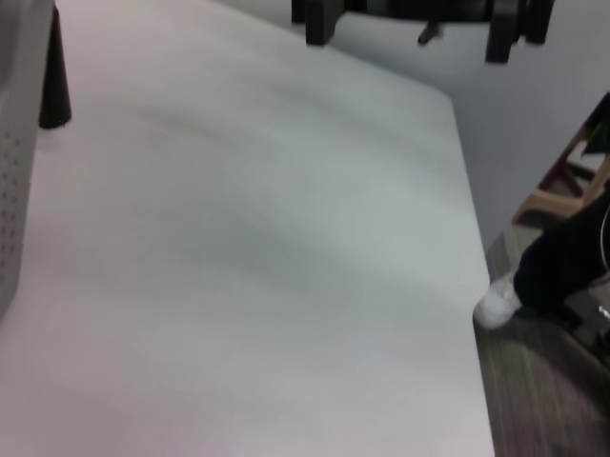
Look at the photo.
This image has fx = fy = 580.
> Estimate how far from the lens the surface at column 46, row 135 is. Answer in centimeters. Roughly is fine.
~43 centimeters.
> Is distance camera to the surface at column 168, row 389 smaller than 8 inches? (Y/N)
N.
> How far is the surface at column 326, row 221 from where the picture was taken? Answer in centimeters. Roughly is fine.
~46 centimeters.
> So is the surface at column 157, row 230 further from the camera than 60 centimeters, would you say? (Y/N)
N.
